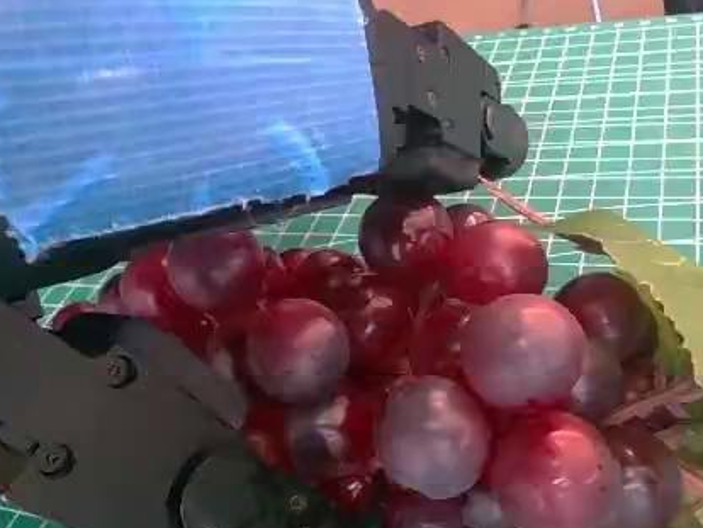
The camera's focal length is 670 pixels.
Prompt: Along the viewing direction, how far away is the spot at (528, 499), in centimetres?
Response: That's 9.0 centimetres.

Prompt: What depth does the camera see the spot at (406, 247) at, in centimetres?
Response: The spot at (406, 247) sits about 12.0 centimetres away.

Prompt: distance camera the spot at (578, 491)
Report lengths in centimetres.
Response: Roughly 8.9 centimetres.

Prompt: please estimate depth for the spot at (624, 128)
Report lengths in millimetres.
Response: It's 224 millimetres away.

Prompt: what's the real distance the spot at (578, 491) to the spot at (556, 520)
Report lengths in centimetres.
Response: approx 0.5 centimetres

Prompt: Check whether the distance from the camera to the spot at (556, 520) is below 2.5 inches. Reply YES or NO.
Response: NO

